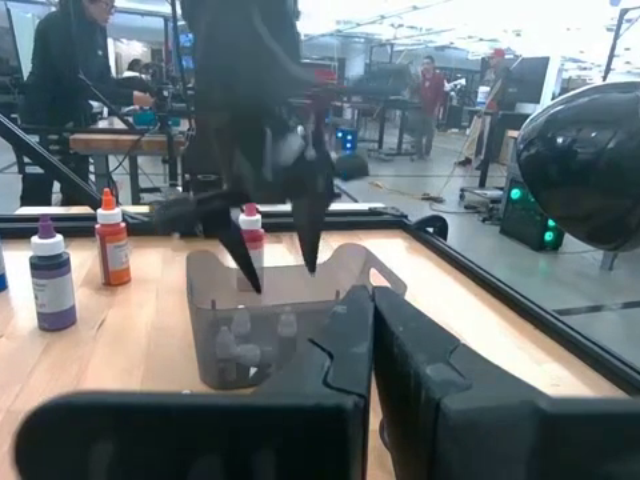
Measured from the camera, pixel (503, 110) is 385 centimetres away.
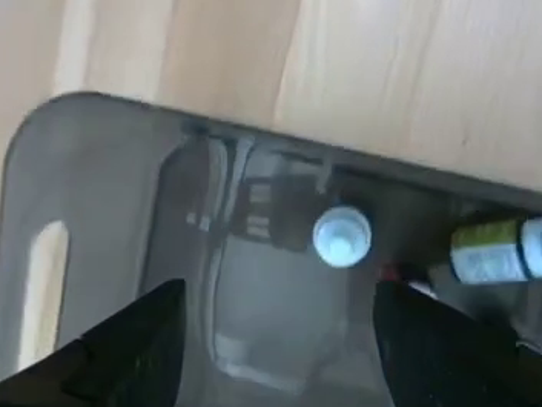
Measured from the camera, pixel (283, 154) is 19 centimetres away.
